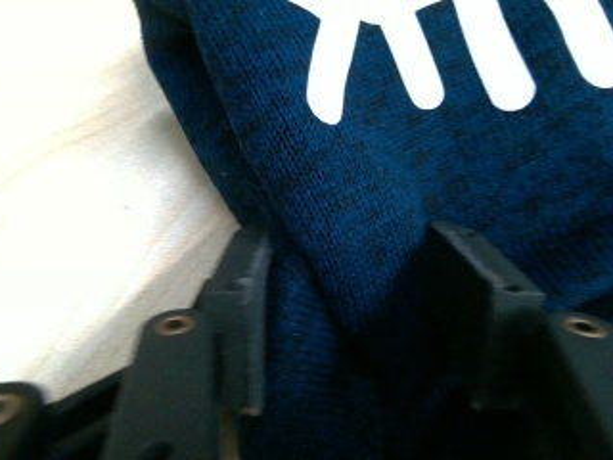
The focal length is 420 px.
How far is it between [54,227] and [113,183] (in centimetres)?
1.8

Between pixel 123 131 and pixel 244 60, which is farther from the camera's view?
pixel 123 131

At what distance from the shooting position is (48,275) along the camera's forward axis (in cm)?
10.0

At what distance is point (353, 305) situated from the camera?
8.4cm

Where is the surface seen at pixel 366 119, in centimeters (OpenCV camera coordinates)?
(1.4, -2.5, 9.4)

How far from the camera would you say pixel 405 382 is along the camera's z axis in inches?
3.36

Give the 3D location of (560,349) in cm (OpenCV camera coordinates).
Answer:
(3.7, 1.8, 6.0)

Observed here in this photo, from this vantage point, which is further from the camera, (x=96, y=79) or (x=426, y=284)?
(x=96, y=79)

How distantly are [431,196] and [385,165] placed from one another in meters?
0.015

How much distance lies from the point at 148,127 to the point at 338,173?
6.2 cm

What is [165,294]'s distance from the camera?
10.6 centimetres

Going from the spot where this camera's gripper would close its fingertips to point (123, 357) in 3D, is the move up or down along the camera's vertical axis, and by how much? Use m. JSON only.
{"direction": "down", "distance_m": 0.023}

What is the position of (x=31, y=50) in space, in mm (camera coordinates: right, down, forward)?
(-76, -50, 116)

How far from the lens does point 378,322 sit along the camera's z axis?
0.086 m

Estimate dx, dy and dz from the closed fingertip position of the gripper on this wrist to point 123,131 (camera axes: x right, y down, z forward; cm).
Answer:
(-6.3, -3.5, 0.2)

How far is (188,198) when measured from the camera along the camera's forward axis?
0.114 meters

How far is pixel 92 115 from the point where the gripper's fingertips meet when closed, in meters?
0.081

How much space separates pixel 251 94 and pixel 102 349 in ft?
0.223

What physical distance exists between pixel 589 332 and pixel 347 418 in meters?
0.046

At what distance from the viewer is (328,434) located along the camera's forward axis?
8.1 cm

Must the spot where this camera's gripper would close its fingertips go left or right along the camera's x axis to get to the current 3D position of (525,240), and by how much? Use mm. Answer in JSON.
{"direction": "right", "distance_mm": 41}

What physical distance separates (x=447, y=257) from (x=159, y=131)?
85 mm

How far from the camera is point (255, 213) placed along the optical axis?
0.310 ft

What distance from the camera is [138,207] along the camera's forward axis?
110mm
